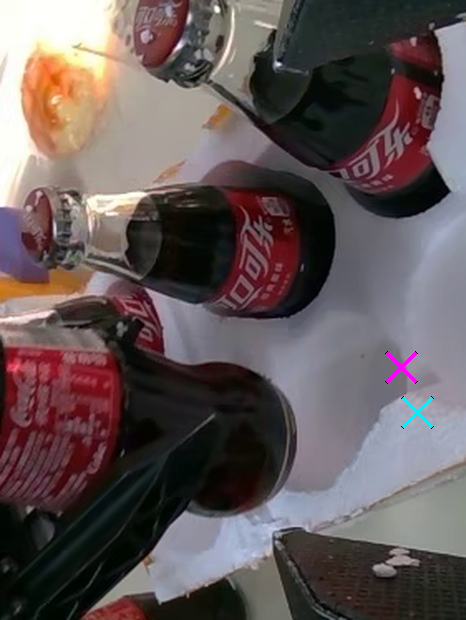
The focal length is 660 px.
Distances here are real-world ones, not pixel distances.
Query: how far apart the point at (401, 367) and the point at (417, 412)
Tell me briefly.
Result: About 3.9 cm, straight-line.
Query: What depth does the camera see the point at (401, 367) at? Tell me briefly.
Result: About 25.7 cm from the camera.
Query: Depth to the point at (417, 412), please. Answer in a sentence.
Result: That's 22.0 cm.
